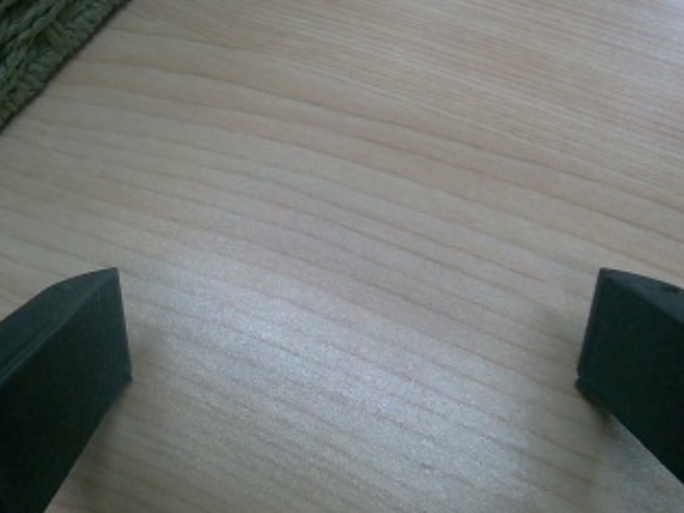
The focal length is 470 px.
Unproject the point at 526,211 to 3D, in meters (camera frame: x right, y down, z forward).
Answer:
(0.044, -0.011, 0.116)

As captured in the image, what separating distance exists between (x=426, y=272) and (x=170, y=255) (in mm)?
58

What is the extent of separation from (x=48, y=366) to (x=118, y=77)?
0.099 metres

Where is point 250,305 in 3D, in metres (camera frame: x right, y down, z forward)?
(-0.020, 0.011, 0.102)

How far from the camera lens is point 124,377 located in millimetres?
90

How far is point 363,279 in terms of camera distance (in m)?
0.106

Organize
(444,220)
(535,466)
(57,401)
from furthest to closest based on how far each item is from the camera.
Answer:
(444,220) → (535,466) → (57,401)

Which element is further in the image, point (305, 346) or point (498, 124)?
point (498, 124)

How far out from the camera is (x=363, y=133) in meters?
0.125

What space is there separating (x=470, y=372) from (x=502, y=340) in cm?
1.0

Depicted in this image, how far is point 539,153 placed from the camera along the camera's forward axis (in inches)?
4.90

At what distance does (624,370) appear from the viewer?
7.8 cm

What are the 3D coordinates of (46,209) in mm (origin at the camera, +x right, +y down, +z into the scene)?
(-72, -11, 110)

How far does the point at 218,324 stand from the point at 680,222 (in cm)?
11.1

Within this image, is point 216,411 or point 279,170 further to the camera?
point 279,170

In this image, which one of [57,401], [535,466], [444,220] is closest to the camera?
[57,401]

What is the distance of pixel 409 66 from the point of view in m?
0.136

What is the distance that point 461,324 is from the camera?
103 mm

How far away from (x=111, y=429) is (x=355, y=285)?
0.057 meters

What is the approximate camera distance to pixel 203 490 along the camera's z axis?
0.086 metres

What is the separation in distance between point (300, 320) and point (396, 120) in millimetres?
61

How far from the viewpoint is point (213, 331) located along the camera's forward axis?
0.325 ft

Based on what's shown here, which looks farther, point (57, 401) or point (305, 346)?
point (305, 346)
